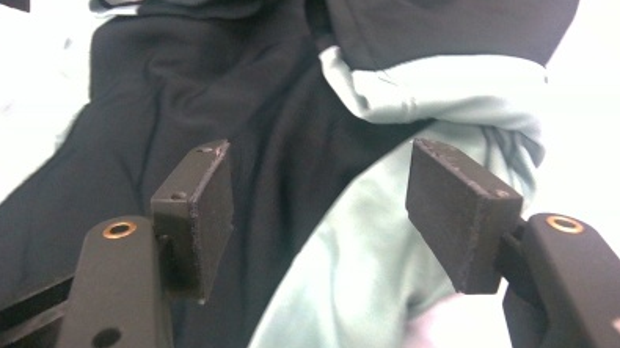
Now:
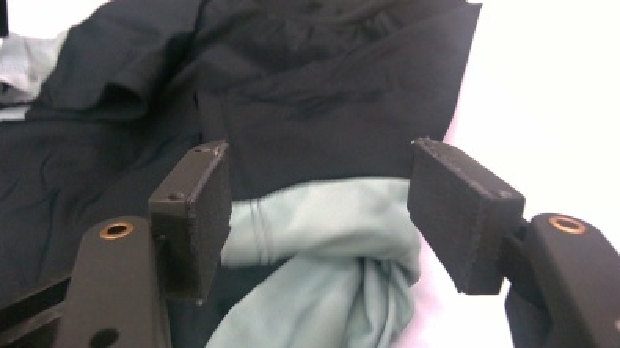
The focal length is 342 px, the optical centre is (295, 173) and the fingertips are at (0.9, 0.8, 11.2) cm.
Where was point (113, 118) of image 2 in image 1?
[223, 16]
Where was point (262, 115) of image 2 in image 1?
[383, 2]
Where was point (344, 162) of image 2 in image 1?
[471, 42]
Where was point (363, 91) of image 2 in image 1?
out of view
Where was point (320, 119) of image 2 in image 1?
[440, 8]
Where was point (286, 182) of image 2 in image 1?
[413, 55]
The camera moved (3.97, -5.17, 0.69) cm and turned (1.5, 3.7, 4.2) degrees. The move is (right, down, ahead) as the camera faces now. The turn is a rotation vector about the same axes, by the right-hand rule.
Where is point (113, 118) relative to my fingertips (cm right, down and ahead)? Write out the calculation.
Same point in image 1: (223, 16)
Lens distortion: small
With the camera's turn undone = (223, 16) rotated by (-1.5, -3.7, -4.2) degrees = (189, 31)
Disparity in y = 31 − 118 = -87 px
Pixels from centre = 31 − 173 = -142 px
Depth = (focal length × move down − pixels from centre × move ahead) ÷ disparity = (342 × (-5.17) − (-142) × 0.69) ÷ (-87) = (-1768.14 − (-97.98)) ÷ (-87) = -1670.16 ÷ (-87) = 19.2 cm
Right of the camera = (x − centre x) × depth ÷ focal length = (113 − 295) × 19.2 ÷ 342 = -10.2 cm
Down from the camera = (y − centre y) × depth ÷ focal length = (118 − 173) × 19.2 ÷ 342 = -3.1 cm
From the fingertips = (right, down, depth) − fingertips = (-10.2, -3.1, 19.2) − (0.9, 0.8, 11.2) = (-11.1, -3.9, 8.0) cm
Would the fingertips close on that exact spot? no
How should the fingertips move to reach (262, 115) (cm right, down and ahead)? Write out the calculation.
Same point in image 1: (383, 2)
Lens distortion: small
With the camera's turn undone = (383, 2) rotated by (-1.5, -3.7, -4.2) degrees = (347, 10)
Disparity in y = 10 − 115 = -105 px
Pixels from centre = 10 − 173 = -163 px
Depth = (focal length × move down − pixels from centre × move ahead) ÷ disparity = (342 × (-5.17) − (-163) × 0.69) ÷ (-105) = (-1768.14 − (-112.47)) ÷ (-105) = -1655.67 ÷ (-105) = 15.8 cm
Right of the camera = (x − centre x) × depth ÷ focal length = (262 − 295) × 15.8 ÷ 342 = -1.5 cm
Down from the camera = (y − centre y) × depth ÷ focal length = (115 − 173) × 15.8 ÷ 342 = -2.7 cm
From the fingertips = (right, down, depth) − fingertips = (-1.5, -2.7, 15.8) − (0.9, 0.8, 11.2) = (-2.4, -3.5, 4.6) cm
Would the fingertips close on that exact spot? no
